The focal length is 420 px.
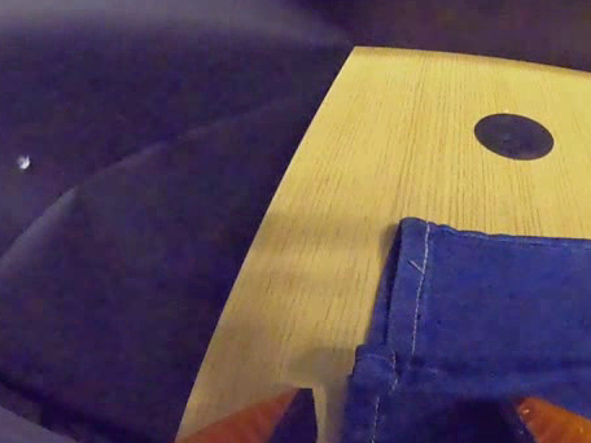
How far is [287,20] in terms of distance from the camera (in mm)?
299

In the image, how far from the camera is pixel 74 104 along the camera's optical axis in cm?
28.2

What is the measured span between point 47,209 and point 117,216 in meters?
0.074

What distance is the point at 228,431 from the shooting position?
0.369ft

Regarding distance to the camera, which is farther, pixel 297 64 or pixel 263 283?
pixel 297 64

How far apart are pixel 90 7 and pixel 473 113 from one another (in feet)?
0.945

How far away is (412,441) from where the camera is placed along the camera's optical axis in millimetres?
123

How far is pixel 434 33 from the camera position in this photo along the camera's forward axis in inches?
11.42

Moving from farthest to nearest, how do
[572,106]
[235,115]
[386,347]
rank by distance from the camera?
[235,115] → [572,106] → [386,347]

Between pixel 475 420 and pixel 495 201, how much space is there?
129 millimetres

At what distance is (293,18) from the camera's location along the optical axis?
0.300 m

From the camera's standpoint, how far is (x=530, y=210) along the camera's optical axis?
19.1cm

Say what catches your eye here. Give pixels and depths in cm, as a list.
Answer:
- wooden table [395,128]: 24.6 cm

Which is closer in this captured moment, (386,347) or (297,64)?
(386,347)

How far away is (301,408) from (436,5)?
309 mm

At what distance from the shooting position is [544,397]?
12.3cm

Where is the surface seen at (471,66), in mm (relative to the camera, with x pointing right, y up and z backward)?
(135, 143, -288)

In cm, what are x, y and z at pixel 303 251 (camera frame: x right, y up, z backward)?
(0.4, -1.6, -19.6)
